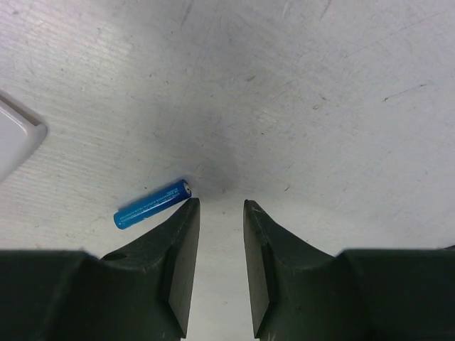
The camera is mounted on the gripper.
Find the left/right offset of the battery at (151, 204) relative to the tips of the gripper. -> Left: 3.5 cm.
